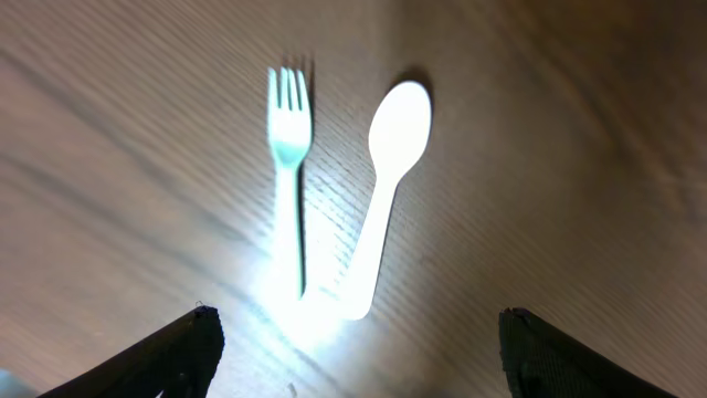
What is the distance between the camera and point <588, 76> (centimetres)?
Point <588, 76> has a depth from the camera of 19.6 cm.
What is the distance between the camera and point <687, 203> (centimetres)?
Point <687, 203> has a depth from the camera of 21.3 cm.
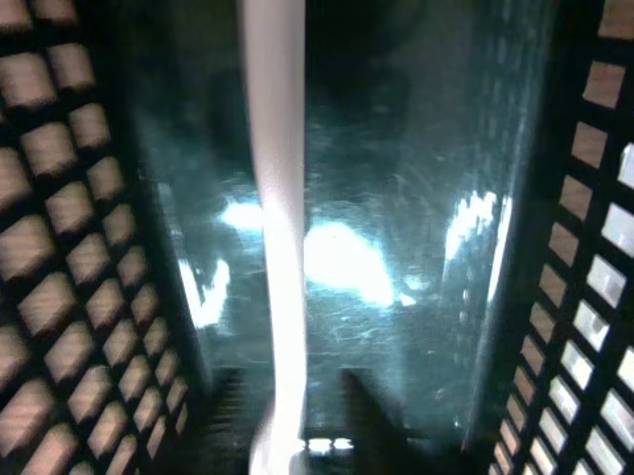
What is the distance between the camera and point <538, 259> (centimetres)?
Point <538, 259> has a depth from the camera of 12.6 cm.
What is the distance between the camera and point <379, 288> (centimetres)?
Point <379, 288> has a depth from the camera of 13.7 cm.
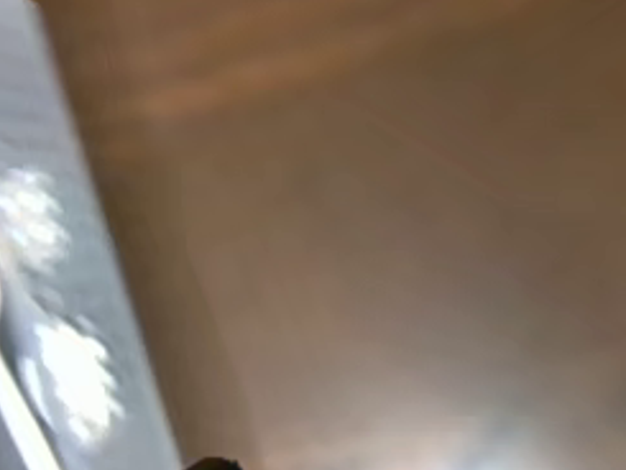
What is the distance between the camera and point <389, 274> (centimetres)?
Point <389, 274> has a depth from the camera of 40.0 cm.
What is the distance between the camera and point <445, 341> (centimetres)?
Point <445, 341> has a depth from the camera of 39.5 cm.
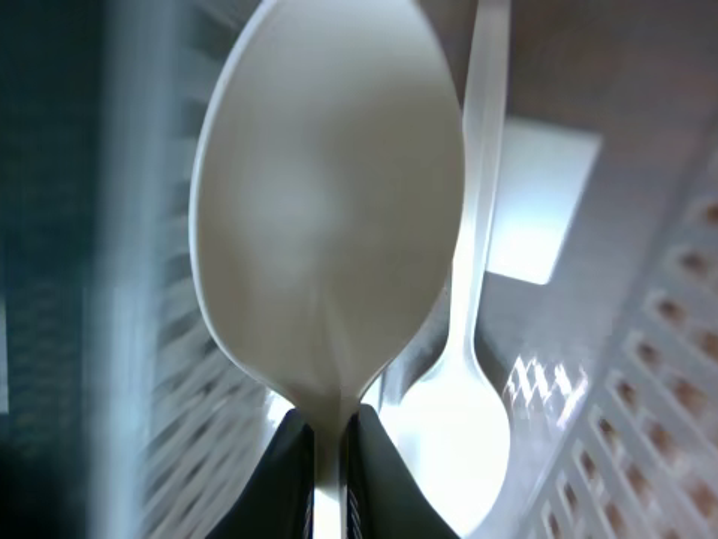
What is the distance between the camera and point <524, 499> (centimetres)?
Point <524, 499> has a depth from the camera of 17.8 cm.
What is the distance between the camera and point <269, 473> (centimetres)?
Point <269, 473> has a depth from the camera of 6.5 cm.
